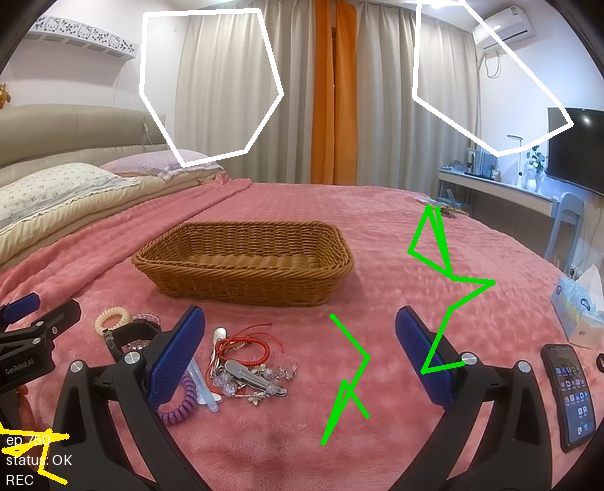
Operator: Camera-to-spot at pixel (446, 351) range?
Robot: Around 6.8 centimetres.
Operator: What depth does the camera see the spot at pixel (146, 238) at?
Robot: Around 44.5 centimetres.
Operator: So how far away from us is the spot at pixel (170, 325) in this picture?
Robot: Around 22.7 centimetres.
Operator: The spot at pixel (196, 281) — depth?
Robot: Around 25.4 centimetres.
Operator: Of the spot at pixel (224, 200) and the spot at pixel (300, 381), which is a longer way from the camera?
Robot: The spot at pixel (224, 200).
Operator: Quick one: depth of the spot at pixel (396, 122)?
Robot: Around 180.9 centimetres.
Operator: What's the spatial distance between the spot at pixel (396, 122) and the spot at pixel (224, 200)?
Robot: Around 177.4 centimetres.
